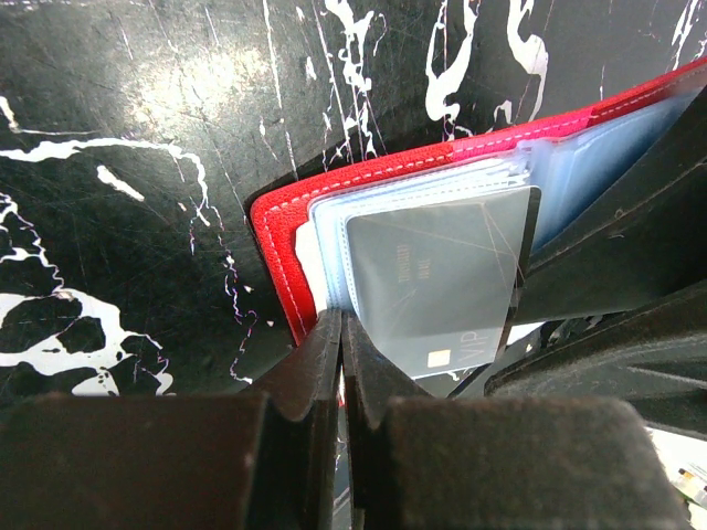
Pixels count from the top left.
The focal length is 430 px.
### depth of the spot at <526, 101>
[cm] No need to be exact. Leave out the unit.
17

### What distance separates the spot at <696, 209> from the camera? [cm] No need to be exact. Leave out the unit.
12

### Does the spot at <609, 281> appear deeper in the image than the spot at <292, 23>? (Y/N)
Y

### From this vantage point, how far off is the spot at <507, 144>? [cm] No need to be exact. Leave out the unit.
12

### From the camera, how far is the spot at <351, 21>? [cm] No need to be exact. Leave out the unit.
11

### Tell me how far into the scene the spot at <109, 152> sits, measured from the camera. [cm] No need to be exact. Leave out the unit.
9

